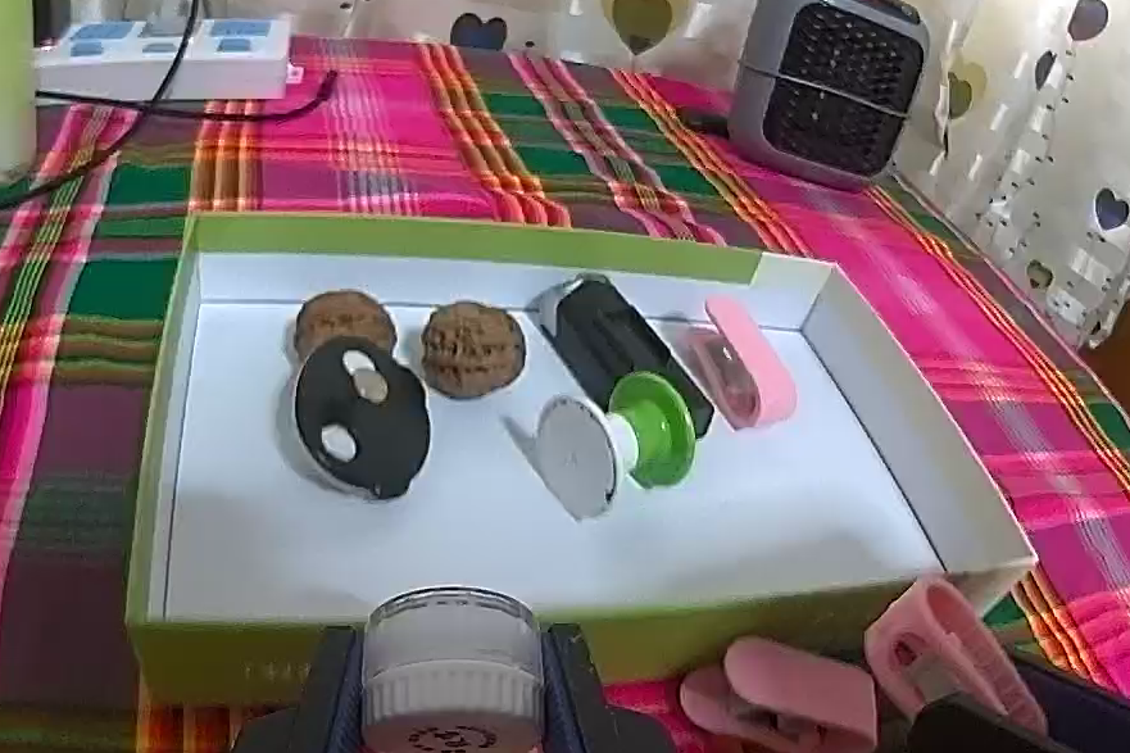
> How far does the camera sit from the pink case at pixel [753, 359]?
24.4 cm
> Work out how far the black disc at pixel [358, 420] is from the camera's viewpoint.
20.3 cm
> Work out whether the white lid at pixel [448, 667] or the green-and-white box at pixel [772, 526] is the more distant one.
the green-and-white box
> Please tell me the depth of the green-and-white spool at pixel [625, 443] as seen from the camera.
20.2 cm
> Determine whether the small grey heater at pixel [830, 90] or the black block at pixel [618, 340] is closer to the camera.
the black block
